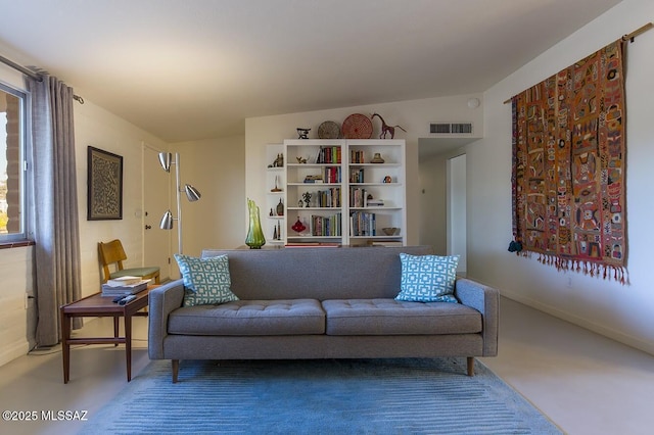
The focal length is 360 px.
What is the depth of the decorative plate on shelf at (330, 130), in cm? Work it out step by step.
Endpoints: (317, 129), (340, 129)
Actual size: about 31.7 cm
Size in pixels = 340 - 317 = 23 px
Distance from the camera = focal length * actual size / size in pixels = 360 * 31.7 / 23 = 496.2 cm
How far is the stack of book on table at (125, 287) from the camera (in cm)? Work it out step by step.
Endpoints: (101, 287), (151, 281)
Actual size: about 34.6 cm
Size in pixels = sqrt((151 - 101)^2 + (287 - 281)^2) = 50 px
Distance from the camera = focal length * actual size / size in pixels = 360 * 34.6 / 50 = 249.1 cm
